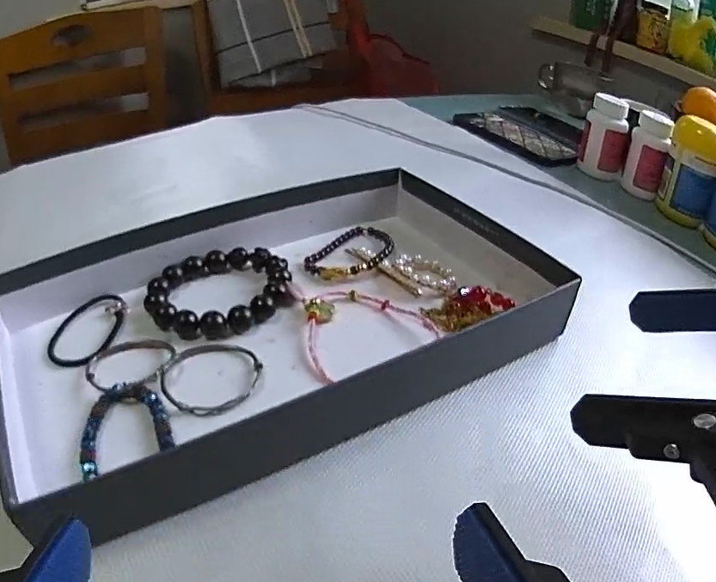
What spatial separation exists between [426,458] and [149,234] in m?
0.203

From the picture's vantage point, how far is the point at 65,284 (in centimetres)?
27.6

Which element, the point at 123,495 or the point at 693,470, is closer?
the point at 693,470

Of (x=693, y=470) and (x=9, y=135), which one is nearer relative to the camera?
(x=693, y=470)

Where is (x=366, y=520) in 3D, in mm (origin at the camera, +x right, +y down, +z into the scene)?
(5, 89, 193)

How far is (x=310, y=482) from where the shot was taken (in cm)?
20.6

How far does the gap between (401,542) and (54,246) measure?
331mm

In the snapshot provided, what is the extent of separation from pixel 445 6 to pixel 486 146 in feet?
2.652

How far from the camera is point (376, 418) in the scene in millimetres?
228

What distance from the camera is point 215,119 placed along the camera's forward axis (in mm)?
618

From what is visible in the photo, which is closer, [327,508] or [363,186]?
[327,508]

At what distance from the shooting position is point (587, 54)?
3.089ft

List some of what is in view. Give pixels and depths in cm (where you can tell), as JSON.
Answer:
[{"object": "black hair tie", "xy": [86, 330]}, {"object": "dark grey tray", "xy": [292, 438], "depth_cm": 19.9}, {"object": "pink cord bracelet", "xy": [361, 326]}, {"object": "blue bead bracelet", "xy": [125, 425]}, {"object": "black bead bracelet", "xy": [219, 302]}]

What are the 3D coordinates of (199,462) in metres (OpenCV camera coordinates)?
(-0.056, 0.061, 0.176)

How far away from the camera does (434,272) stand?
1.119 ft

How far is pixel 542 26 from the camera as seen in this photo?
1018mm

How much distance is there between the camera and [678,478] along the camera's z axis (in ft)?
0.715

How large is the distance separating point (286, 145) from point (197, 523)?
0.432 metres
